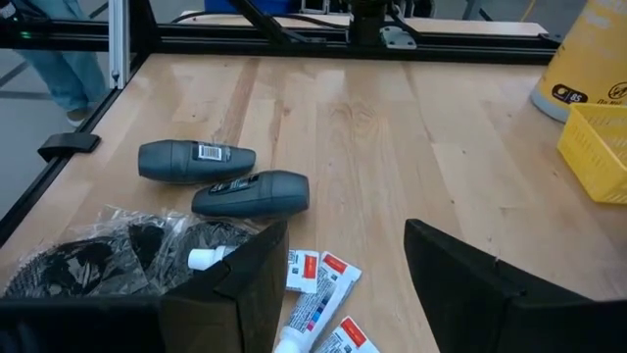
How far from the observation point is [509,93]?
475mm

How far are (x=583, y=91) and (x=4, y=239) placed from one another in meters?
0.647

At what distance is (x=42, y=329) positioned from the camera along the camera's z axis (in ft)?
0.118

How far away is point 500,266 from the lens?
0.071 meters

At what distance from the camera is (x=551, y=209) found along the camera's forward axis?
326 mm

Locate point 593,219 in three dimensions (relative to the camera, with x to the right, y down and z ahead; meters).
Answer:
(0.283, 0.041, 0.319)

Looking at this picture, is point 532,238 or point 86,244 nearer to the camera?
point 86,244

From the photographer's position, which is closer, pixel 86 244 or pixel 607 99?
pixel 86 244

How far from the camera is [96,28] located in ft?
1.758

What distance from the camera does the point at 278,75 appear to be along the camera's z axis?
0.492m

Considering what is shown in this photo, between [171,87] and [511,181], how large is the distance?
18.10 inches

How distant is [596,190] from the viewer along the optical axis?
1.092ft

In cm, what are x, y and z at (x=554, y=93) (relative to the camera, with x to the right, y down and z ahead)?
(32.1, -11.4, 42.1)

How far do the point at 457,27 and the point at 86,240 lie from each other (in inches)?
26.97

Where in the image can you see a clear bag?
[98,256]

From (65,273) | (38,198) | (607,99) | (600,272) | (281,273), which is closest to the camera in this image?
(281,273)

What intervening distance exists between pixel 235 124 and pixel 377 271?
0.253 m

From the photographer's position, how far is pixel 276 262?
8.5 centimetres
